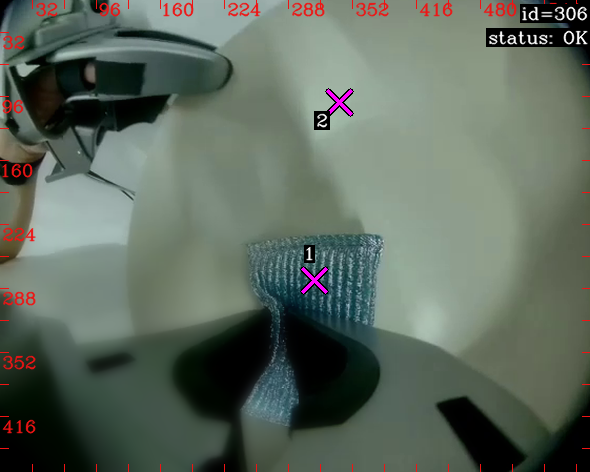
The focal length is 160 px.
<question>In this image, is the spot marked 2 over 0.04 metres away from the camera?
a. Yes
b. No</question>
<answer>a. Yes</answer>
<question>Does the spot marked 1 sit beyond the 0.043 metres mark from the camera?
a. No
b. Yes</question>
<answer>b. Yes</answer>
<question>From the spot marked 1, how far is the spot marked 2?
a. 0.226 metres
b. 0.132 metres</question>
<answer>b. 0.132 metres</answer>
